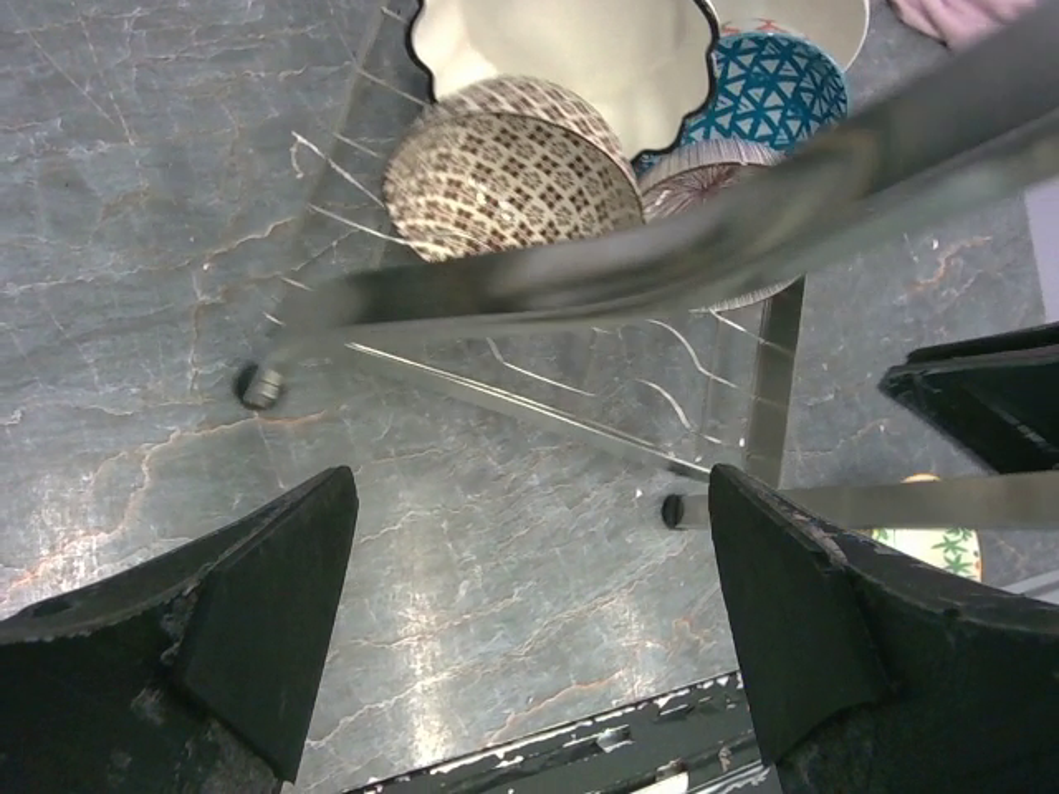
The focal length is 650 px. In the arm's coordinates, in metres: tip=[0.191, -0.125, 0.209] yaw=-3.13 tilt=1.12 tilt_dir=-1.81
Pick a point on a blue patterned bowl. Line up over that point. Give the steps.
Blue patterned bowl: at (781, 86)
Where the gripper would land: (351, 497)
Offset right in the image: about 0.181 m
Offset up in the image: about 0.208 m
Image right, in the arm's axes = (cos(yaw), sin(yaw)) = (cos(-3.13), sin(-3.13)) = (-1.000, -0.012)
Image up, in the arm's axes = (-sin(yaw), cos(yaw)) = (0.012, -1.000)
Move = offset right * image right + offset up * image up = 0.181 * (-1.000, -0.012) + 0.208 * (0.012, -1.000) = (-0.179, -0.210) m
Goal = tip + move = (0.191, -0.125) + (-0.179, -0.210) = (0.012, -0.335) m
Length of the move = sqrt((-0.179)^2 + (-0.210)^2) = 0.276 m
Lined up before the move (within 0.02 m)? 0.276 >= 0.02, so no
